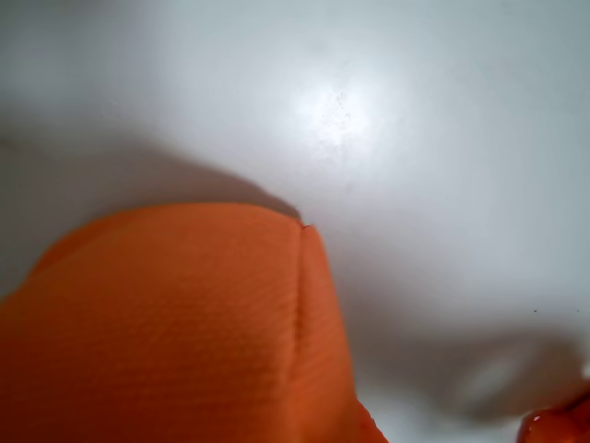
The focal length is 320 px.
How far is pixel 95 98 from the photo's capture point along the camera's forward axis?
0.245 ft

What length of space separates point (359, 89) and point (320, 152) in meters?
0.018

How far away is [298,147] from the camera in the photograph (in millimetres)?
83

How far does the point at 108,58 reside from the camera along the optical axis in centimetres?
7.1

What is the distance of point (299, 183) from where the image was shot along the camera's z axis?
0.088 meters

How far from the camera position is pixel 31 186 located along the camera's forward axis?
0.079 metres

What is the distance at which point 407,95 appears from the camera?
0.075 meters

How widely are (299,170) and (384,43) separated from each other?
3.5cm

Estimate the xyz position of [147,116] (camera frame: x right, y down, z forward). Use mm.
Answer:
(-36, -27, 79)

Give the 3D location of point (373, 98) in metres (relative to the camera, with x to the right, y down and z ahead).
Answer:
(0.019, -0.030, 0.076)

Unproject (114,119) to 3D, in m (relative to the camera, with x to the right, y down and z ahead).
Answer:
(-0.043, -0.026, 0.078)

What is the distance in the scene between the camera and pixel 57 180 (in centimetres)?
8.0

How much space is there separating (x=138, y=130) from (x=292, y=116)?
38 millimetres

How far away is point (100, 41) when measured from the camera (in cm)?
6.9

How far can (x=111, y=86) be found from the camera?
74 mm

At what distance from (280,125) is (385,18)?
3.2 centimetres

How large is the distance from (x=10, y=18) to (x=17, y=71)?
10mm
